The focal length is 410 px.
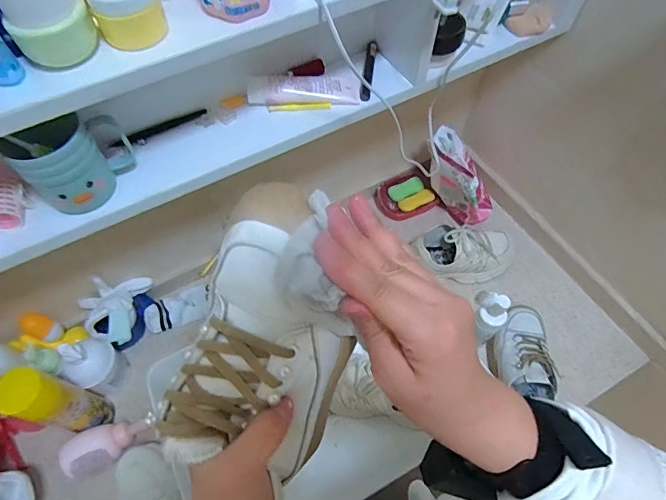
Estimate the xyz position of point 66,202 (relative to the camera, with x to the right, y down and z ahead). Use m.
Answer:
(-0.289, -0.051, 0.436)

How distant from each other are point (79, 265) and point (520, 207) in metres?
0.875

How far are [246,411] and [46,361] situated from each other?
604mm

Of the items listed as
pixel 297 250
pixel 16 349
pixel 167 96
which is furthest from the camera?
pixel 16 349

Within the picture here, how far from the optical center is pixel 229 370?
230 mm

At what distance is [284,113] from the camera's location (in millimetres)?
556

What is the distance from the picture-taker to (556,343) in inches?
30.61

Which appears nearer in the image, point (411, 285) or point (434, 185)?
point (411, 285)

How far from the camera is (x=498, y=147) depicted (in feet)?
3.026

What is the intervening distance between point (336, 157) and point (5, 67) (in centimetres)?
62.0

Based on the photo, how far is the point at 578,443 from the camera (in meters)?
0.250

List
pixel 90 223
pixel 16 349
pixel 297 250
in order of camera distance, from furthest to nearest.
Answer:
1. pixel 16 349
2. pixel 90 223
3. pixel 297 250

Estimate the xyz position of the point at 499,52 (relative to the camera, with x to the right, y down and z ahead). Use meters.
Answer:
(0.244, -0.290, 0.632)

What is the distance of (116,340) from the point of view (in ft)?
2.295

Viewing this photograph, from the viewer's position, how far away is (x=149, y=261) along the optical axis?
769 millimetres

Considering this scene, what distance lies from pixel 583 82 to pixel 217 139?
595 mm

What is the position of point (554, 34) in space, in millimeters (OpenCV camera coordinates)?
(327, -319, 639)

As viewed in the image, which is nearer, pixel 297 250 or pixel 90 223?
pixel 297 250

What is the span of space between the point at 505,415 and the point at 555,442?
35 millimetres

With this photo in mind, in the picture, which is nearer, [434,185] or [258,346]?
[258,346]

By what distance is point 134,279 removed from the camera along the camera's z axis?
2.483 feet

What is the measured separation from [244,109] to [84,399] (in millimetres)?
515

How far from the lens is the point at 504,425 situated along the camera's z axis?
246mm
